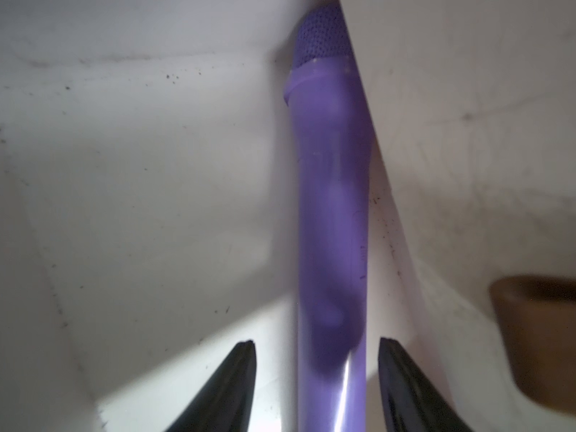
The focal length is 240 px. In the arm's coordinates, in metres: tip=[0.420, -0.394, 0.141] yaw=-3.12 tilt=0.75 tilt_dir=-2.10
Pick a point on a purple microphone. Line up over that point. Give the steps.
Purple microphone: pixel (323, 93)
Spot straight below the gripper: (298, 340)
Gap right in the image ≈ -0.002 m
Gap up in the image ≈ 0.095 m
Image right, in the arm's axes = (cos(yaw), sin(yaw)) = (cos(-3.12), sin(-3.12)) = (-1.000, -0.022)
Image up, in the arm's axes = (-sin(yaw), cos(yaw)) = (0.022, -1.000)
Move = gap right * image right + gap up * image up = -0.002 * (-1.000, -0.022) + 0.095 * (0.022, -1.000) = (0.004, -0.095) m
Goal = tip + move = (0.420, -0.394) + (0.004, -0.095) = (0.424, -0.489) m
Distance to move = sqrt(0.004^2 + (-0.095)^2) = 0.095 m
Lined up already (within 0.02 m)? 0.095 >= 0.02, so no
